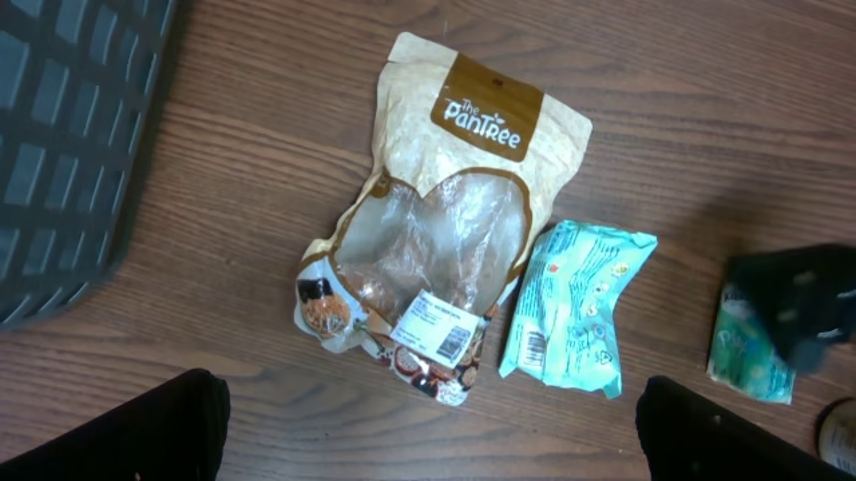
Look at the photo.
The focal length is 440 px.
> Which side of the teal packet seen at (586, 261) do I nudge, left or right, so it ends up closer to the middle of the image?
right
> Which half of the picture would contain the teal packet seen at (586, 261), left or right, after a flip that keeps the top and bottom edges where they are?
left
